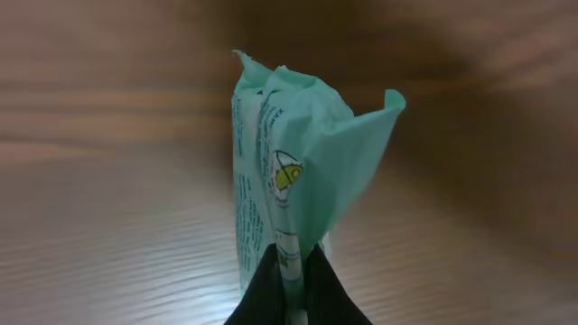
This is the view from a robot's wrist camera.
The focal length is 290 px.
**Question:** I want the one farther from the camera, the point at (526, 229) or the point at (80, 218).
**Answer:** The point at (526, 229)

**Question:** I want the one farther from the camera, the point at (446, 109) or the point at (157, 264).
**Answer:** The point at (446, 109)

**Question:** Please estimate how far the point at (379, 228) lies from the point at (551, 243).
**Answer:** 0.129 m

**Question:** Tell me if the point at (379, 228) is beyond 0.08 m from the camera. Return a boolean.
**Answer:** True

